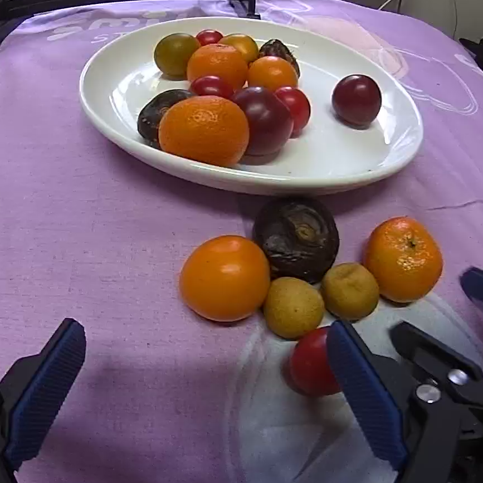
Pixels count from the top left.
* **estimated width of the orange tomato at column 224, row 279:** 34 millimeters
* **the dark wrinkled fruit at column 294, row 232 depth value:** 153 millimeters
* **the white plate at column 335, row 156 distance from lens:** 211 millimeters
